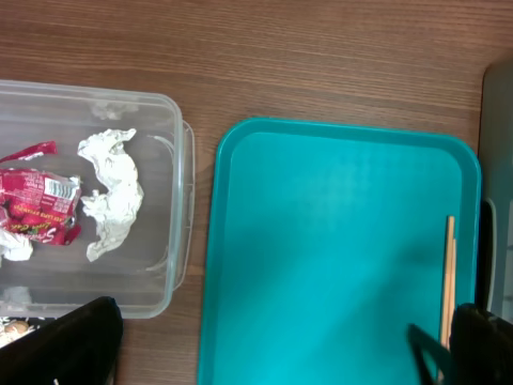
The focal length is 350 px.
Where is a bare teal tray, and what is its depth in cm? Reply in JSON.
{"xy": [337, 196], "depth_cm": 40.0}
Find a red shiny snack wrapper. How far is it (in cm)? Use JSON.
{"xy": [26, 198], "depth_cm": 34.7}
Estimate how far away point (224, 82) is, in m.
0.40
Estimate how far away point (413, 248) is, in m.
0.41
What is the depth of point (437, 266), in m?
0.41
